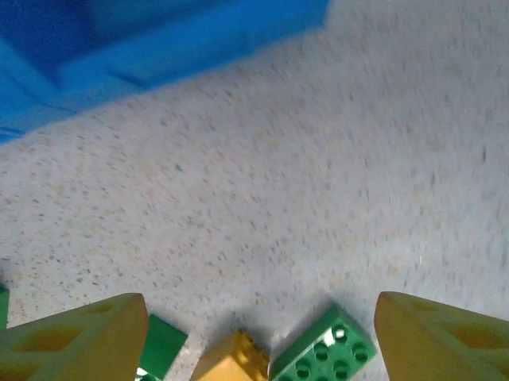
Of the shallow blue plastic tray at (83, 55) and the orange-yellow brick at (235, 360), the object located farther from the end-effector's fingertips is the shallow blue plastic tray.
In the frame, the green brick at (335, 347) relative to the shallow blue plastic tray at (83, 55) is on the right.
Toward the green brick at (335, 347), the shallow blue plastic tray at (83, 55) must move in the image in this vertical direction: down.
